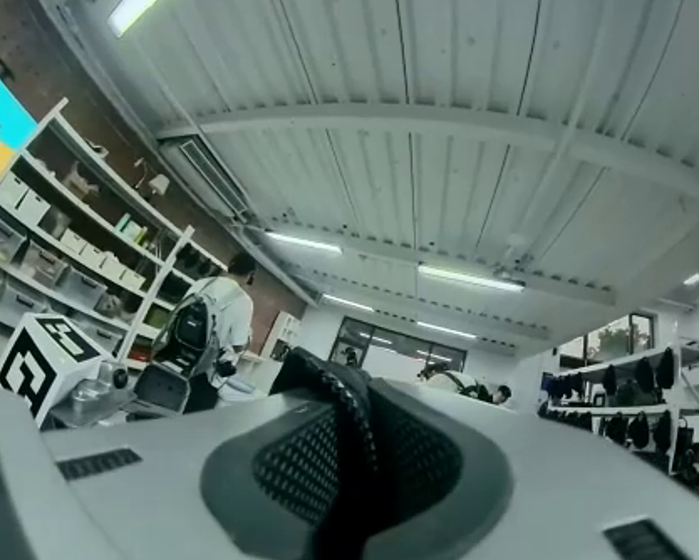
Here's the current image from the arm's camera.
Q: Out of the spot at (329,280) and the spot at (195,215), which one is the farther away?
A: The spot at (329,280).
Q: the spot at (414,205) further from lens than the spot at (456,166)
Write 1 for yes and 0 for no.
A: 1
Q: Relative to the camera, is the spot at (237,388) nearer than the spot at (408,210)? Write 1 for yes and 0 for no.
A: 1
